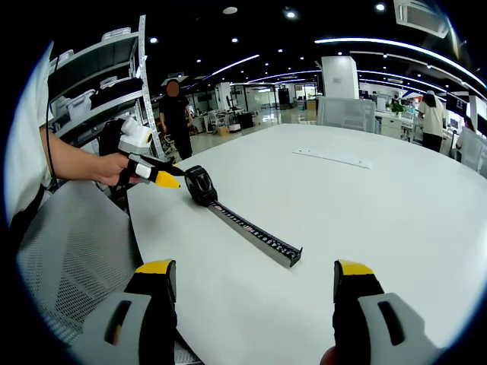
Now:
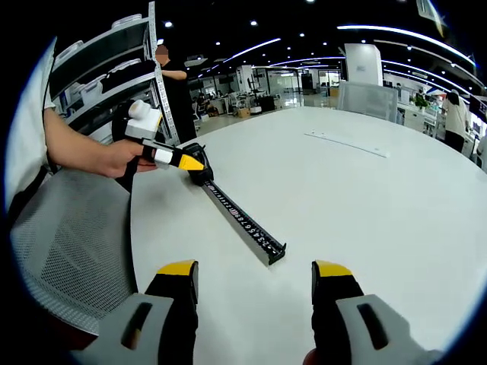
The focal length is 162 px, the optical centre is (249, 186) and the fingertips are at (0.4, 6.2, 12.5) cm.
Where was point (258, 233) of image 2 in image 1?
[275, 243]
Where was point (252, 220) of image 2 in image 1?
[266, 233]
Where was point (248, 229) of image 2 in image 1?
[265, 241]
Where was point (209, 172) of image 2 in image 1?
[214, 193]
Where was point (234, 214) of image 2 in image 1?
[249, 230]
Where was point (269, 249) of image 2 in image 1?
[288, 254]
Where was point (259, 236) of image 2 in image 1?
[277, 246]
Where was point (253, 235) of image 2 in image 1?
[271, 245]
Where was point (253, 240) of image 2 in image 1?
[273, 249]
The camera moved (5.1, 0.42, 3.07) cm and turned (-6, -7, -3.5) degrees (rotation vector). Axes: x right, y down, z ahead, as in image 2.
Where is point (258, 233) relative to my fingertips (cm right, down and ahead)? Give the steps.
Same point in image 1: (275, 243)
Lens distortion: small
Corrected for the turn = (275, 243) rotated by (6, 7, 3.5) degrees = (292, 228)
Parallax in x = 292 − 258 = 34 px
Pixels from centre = 292 − 249 = 43 px
Depth = (focal length × move right − pixels from centre × move ahead) ÷ parallax = (162 × 5.1 − 43 × 3.07) ÷ 34 = (826.2 − 132.01) ÷ 34 = 694.19 ÷ 34 = 20.4 cm
Right of the camera = (x − centre x) × depth ÷ focal length = (258 − 249) × 20.4 ÷ 162 = 1.1 cm
Down from the camera = (y − centre y) × depth ÷ focal length = (233 − 186) × 20.4 ÷ 162 = 5.9 cm
From the fingertips = (right, down, depth) − fingertips = (1.1, 5.9, 20.4) − (0.4, 6.2, 12.5) = (0.7, -0.3, 7.9) cm
Would closing now pinch that exact spot? no
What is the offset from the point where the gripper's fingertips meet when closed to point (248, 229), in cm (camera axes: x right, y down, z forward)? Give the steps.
Same point in image 1: (265, 241)
Lens distortion: small
Corrected for the turn = (265, 241) rotated by (6, 7, 3.5) degrees = (282, 225)
Parallax in x = 282 − 248 = 34 px
Pixels from centre = 282 − 249 = 33 px
Depth = (focal length × move right − pixels from centre × move ahead) ÷ parallax = (162 × 5.1 − 33 × 3.07) ÷ 34 = (826.2 − 101.31) ÷ 34 = 724.89 ÷ 34 = 21.3 cm
Right of the camera = (x − centre x) × depth ÷ focal length = (248 − 249) × 21.3 ÷ 162 = -0.1 cm
Down from the camera = (y − centre y) × depth ÷ focal length = (229 − 186) × 21.3 ÷ 162 = 5.7 cm
From the fingertips = (right, down, depth) − fingertips = (-0.1, 5.7, 21.3) − (0.4, 6.2, 12.5) = (-0.5, -0.5, 8.8) cm
Would closing now pinch that exact spot? no
